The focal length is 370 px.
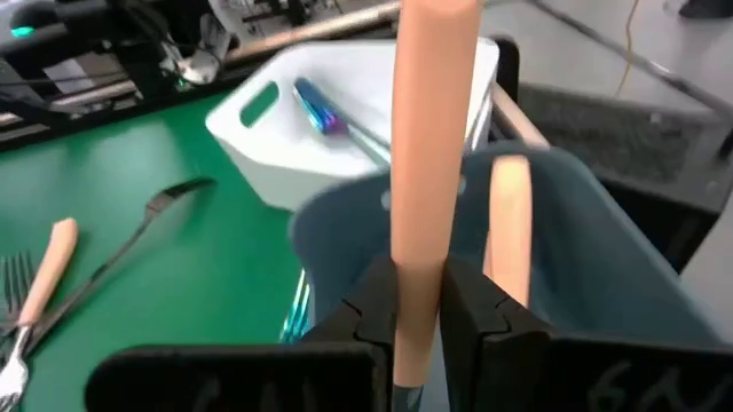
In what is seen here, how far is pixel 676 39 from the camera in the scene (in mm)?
1893

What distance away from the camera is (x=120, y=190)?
0.398 m

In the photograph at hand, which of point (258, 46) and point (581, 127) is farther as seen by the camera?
point (581, 127)

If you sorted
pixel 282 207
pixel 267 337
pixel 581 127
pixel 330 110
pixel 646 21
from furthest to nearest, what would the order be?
pixel 646 21 > pixel 581 127 > pixel 330 110 > pixel 282 207 > pixel 267 337

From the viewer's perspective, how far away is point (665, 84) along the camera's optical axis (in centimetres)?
167.2

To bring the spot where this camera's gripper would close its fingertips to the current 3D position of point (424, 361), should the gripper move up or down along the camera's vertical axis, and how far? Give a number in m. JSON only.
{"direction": "down", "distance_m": 0.026}

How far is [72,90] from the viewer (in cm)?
56.3

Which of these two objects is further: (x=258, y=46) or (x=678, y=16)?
(x=678, y=16)

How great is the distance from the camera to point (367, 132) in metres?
0.314

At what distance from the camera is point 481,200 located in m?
0.198

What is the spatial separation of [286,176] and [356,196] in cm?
8.7

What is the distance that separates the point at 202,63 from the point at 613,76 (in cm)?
194.7

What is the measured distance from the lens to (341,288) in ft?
0.709

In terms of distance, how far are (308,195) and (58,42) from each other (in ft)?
2.205

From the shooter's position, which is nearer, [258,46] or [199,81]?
[199,81]

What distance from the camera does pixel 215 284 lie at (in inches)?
10.82

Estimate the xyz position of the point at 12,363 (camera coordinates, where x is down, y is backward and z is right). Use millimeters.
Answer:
(108, -256, -250)

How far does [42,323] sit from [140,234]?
0.093 m

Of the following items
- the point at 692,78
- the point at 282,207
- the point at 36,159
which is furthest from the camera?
the point at 692,78

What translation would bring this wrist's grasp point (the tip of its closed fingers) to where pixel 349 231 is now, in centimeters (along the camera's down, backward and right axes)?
(-0.5, -9.5, -2.2)

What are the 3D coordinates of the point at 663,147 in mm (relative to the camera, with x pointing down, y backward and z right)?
(-106, -635, 508)

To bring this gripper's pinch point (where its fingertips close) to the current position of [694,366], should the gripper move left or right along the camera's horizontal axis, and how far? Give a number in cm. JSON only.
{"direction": "right", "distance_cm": 1.9}

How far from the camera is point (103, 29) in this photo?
16.75 inches

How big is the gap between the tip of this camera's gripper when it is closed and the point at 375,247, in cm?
10.6

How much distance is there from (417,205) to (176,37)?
0.560 meters

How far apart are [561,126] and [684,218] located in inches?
10.44

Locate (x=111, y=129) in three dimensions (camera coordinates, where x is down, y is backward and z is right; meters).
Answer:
(-0.110, -0.514, -0.364)
